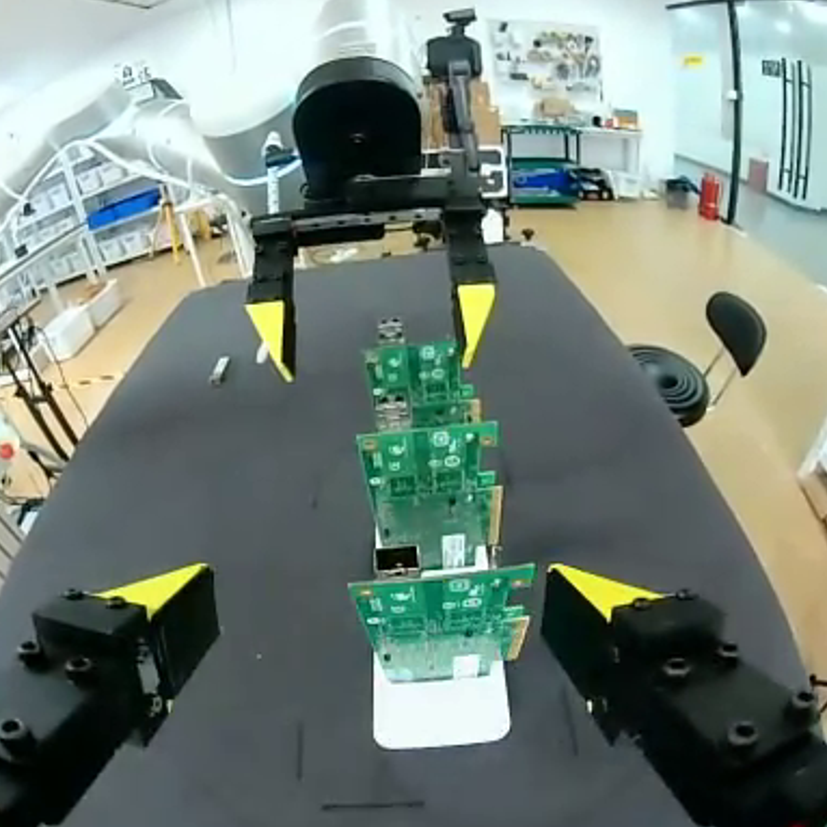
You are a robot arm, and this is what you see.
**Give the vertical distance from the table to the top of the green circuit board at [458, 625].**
13.7 centimeters

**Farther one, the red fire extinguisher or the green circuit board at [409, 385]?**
the red fire extinguisher

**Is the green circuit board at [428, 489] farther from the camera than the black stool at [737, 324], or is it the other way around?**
the black stool

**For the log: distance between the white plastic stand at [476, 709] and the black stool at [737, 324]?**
109.6 centimeters

